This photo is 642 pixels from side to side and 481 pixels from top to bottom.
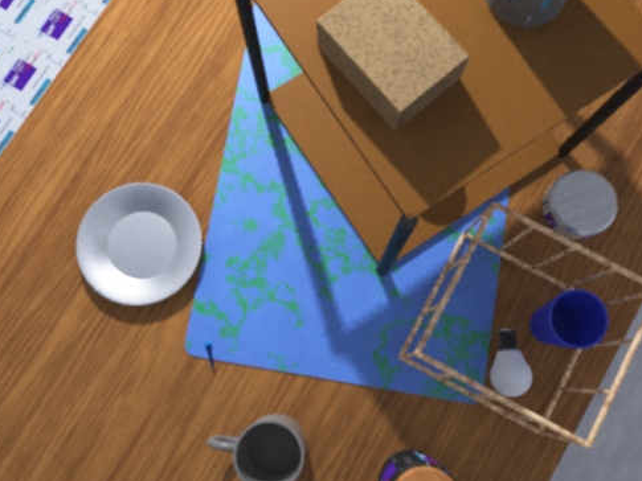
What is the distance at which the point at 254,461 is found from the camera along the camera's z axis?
2.537 feet

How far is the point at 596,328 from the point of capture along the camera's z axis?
0.723 metres

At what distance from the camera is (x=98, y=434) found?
2.577ft

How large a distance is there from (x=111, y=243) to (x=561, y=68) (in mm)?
561

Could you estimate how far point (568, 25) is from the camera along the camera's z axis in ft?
1.927

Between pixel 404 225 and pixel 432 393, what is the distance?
1.043 feet

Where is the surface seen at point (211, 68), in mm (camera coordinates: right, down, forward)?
(-146, -230, 880)

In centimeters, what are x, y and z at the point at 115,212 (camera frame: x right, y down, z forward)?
(-26.0, -3.6, 83.0)

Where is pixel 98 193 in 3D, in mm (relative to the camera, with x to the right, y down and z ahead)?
(-287, -60, 846)

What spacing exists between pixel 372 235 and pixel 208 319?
23.1 cm

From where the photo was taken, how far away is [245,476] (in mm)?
694

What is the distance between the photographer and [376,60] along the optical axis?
21.14 inches

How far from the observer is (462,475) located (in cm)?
77.1

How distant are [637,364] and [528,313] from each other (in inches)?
22.77

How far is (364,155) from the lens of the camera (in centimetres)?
56.5

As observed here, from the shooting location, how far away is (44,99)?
873mm
